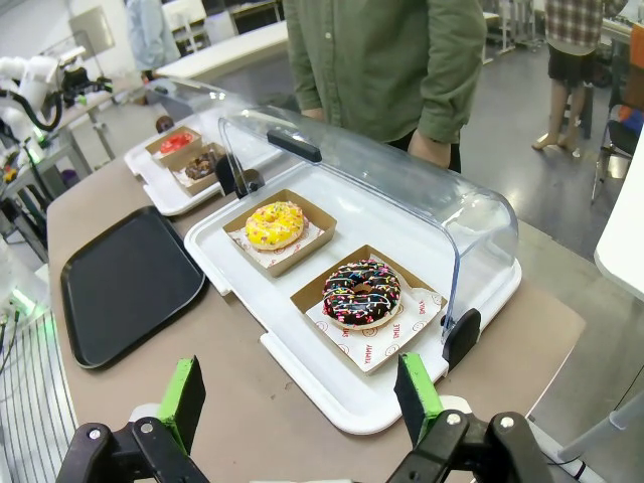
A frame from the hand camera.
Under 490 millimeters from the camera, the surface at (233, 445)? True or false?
true
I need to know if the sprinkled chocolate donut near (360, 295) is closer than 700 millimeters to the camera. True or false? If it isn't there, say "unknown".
true
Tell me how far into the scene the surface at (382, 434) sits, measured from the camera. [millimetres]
roughly 338 millimeters
